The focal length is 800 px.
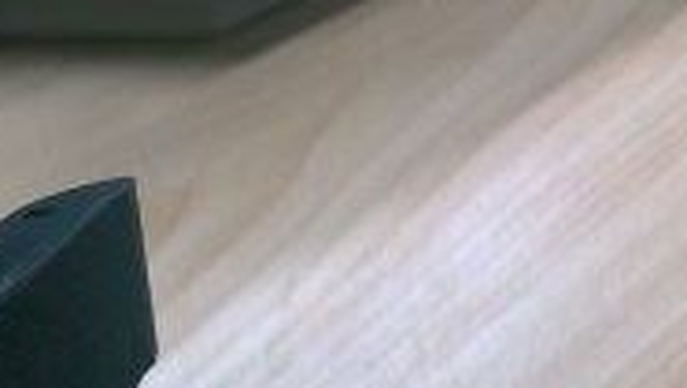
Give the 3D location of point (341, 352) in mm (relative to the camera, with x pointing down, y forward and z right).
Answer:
(33, 173, 0)

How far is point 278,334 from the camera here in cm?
17.7

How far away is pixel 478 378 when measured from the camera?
165mm

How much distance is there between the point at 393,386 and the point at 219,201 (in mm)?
67

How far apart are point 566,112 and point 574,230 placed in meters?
0.040

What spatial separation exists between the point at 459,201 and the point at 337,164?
33 millimetres

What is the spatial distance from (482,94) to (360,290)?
69 mm

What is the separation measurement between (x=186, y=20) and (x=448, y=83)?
0.072 meters

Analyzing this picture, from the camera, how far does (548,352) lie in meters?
0.167

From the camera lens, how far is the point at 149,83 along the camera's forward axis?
0.780ft

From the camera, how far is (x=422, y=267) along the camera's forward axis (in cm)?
18.5

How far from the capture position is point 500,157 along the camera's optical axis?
203 millimetres

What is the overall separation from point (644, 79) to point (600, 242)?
62mm

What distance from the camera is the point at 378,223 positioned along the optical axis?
0.638 ft

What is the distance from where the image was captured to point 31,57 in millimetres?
251

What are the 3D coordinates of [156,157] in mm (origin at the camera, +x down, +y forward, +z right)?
(-10, 217, -47)

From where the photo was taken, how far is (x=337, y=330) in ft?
0.580

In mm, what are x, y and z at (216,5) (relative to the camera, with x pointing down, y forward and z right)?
(-48, 210, -32)
